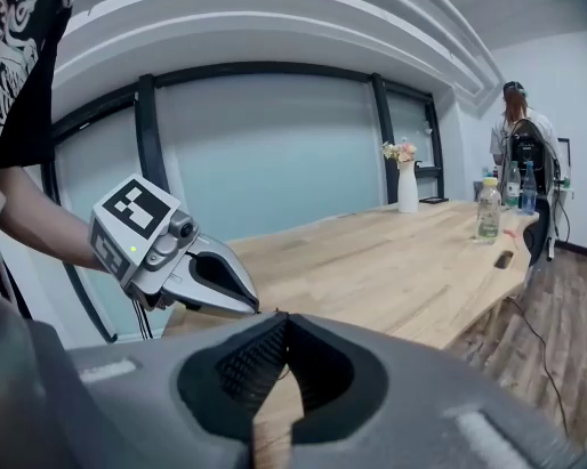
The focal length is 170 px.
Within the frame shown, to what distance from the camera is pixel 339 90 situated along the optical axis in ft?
3.67

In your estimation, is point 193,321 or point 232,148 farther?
point 232,148

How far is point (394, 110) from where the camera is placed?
132.8 centimetres

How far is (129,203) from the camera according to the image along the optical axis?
0.12m

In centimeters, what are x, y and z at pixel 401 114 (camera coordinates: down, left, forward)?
(-118.9, -110.1, 137.2)

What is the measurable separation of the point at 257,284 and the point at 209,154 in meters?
0.94

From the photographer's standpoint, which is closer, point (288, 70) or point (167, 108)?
point (167, 108)

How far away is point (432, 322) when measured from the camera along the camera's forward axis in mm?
193

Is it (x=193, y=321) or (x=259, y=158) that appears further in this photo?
(x=259, y=158)

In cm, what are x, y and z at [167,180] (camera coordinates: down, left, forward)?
(-32.2, 76.2, 87.1)

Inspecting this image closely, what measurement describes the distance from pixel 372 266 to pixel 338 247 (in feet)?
0.50

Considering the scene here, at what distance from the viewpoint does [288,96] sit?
1009mm

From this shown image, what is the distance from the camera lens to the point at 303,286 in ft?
1.13

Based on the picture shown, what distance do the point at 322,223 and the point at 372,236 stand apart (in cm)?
30.9

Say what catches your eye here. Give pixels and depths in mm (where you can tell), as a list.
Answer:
- bottle (490,210)
- vase (404,184): 717 mm

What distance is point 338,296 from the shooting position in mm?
299

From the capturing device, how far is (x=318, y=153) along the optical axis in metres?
1.17

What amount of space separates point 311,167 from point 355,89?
2.781 ft
